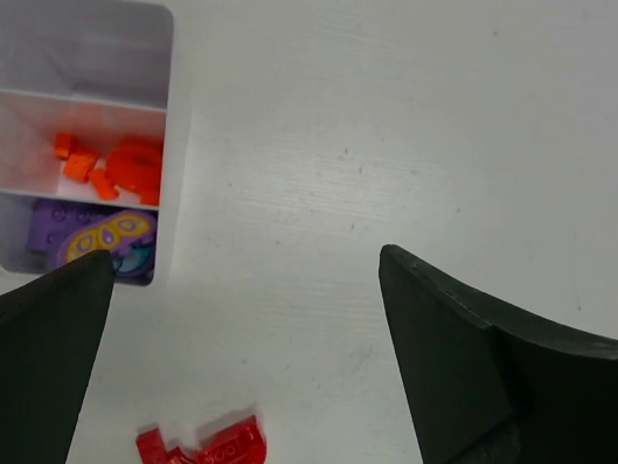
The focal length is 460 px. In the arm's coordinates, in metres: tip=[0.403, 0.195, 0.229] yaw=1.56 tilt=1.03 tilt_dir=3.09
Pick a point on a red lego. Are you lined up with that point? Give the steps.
Red lego: at (237, 450)
Going straight down, the gripper lands at: (234, 264)
Error right in the image ≈ 0.001 m
Error up in the image ≈ -0.129 m
Image right, in the arm's axes = (cos(yaw), sin(yaw)) = (cos(1.56), sin(1.56)) = (0.011, 1.000)
Image up, in the arm's axes = (-sin(yaw), cos(yaw)) = (-1.000, 0.011)
Move = error right × image right + error up × image up = 0.001 × (0.011, 1.000) + (-0.129) × (-1.000, 0.011) = (0.129, 0.000) m
New position = tip + move = (0.403, 0.195) + (0.129, 0.000) = (0.532, 0.195) m
Distance to move = √(0.129² + 0.000²) = 0.129 m
Lined up (within 0.02 m)? 0.129 ≥ 0.02, so no
